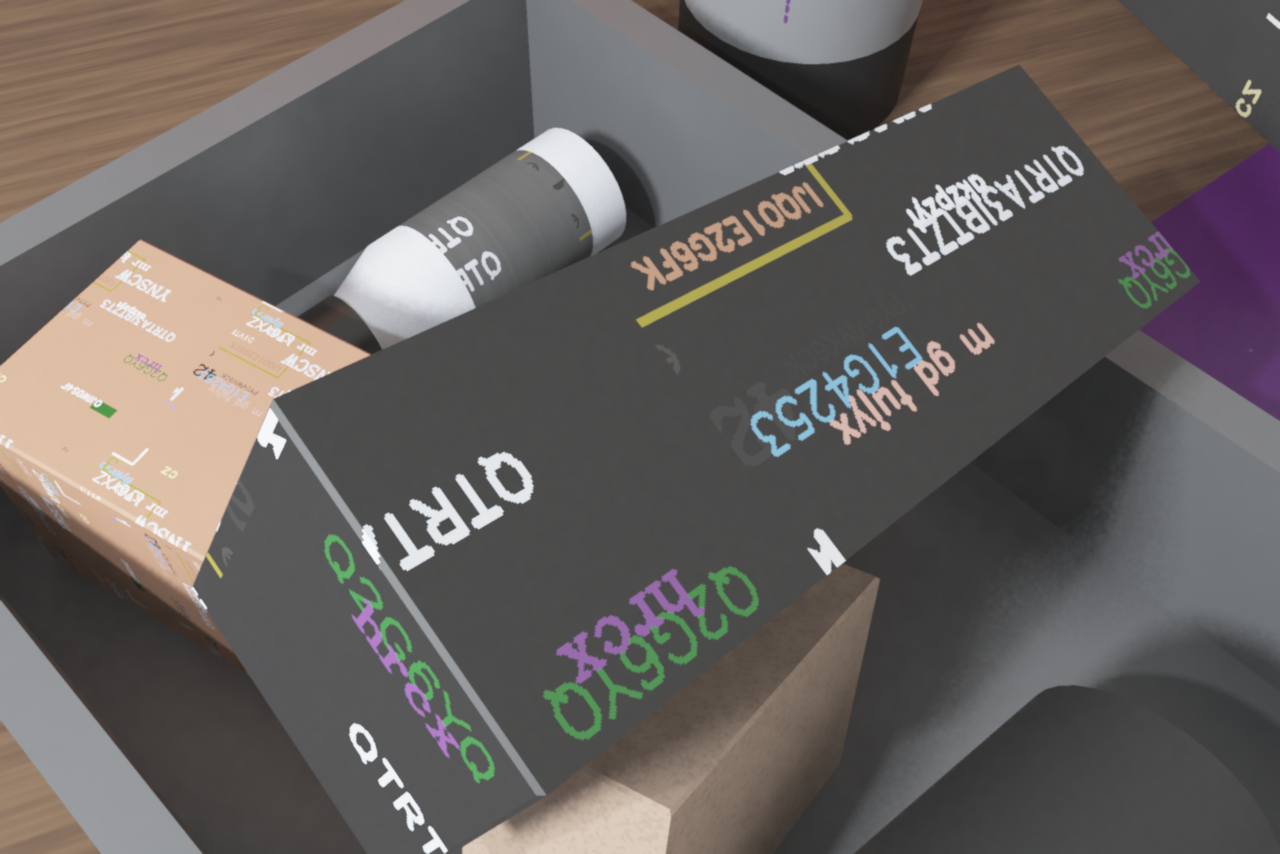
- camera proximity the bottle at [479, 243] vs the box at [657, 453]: The box.
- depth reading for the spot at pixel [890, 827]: 270 mm.
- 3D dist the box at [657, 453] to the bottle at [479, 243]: 201 mm.
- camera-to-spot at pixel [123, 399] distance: 309 mm.
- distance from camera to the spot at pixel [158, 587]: 325 mm.
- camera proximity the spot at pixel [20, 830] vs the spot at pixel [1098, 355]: The spot at pixel [1098, 355].
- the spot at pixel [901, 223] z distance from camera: 252 mm.
